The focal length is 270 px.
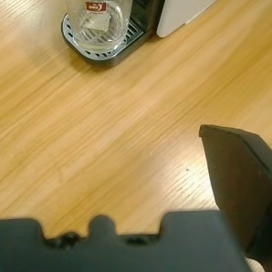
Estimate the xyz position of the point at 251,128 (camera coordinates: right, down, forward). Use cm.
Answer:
(13.2, -0.8, 34.0)

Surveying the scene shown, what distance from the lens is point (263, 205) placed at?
84 millimetres

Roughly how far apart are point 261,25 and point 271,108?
11.6 cm

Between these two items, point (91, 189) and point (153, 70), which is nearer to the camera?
point (91, 189)

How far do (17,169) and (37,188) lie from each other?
32 mm

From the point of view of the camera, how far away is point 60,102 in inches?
12.58

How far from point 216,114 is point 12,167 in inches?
9.64

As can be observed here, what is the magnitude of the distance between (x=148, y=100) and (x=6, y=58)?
0.606ft

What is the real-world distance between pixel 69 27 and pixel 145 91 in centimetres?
11.8

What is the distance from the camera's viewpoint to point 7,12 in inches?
13.82

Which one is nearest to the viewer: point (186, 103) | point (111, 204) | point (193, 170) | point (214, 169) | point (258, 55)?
point (214, 169)

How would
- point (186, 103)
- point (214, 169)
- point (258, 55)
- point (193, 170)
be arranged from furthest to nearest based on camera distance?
point (258, 55)
point (186, 103)
point (193, 170)
point (214, 169)

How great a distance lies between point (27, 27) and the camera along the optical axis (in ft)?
1.139

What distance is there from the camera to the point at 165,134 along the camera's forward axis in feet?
1.061

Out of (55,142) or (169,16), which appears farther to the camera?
(169,16)

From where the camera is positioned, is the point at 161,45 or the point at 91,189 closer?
the point at 91,189

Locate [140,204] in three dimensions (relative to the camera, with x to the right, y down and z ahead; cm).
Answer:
(0.5, 7.5, 29.2)

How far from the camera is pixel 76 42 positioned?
31.4cm

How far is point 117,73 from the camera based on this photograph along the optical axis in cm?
34.2

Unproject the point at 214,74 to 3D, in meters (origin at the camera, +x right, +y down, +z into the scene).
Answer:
(0.095, -0.074, 0.359)

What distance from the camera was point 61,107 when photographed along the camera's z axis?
0.317 metres

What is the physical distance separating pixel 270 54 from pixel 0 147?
0.350m

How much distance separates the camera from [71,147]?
30.3 cm
